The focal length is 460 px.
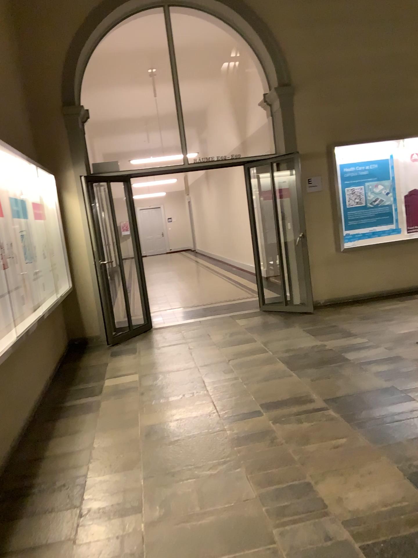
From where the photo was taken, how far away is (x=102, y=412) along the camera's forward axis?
3672mm

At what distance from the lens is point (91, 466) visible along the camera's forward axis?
2854 mm

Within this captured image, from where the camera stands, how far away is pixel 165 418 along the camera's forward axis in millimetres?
3412

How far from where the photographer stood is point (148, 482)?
8.55ft

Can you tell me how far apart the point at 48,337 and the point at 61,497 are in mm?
2139

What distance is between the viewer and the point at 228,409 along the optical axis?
11.2ft

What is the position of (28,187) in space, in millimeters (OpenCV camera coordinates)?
(-1648, -782, 4238)

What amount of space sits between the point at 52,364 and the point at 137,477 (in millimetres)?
2360

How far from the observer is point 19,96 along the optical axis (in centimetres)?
468

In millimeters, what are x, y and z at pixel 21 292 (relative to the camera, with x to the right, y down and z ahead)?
(-1511, 156, 3750)

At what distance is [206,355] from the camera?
479 centimetres

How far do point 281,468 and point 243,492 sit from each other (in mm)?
283

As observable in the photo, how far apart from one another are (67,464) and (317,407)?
5.65 feet

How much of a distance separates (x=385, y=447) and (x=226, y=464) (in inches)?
36.3

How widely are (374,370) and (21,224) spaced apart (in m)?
3.20

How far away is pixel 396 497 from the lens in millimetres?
2219

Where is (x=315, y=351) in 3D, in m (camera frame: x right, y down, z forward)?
(1.05, 0.76, 4.52)

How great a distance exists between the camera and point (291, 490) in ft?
7.75
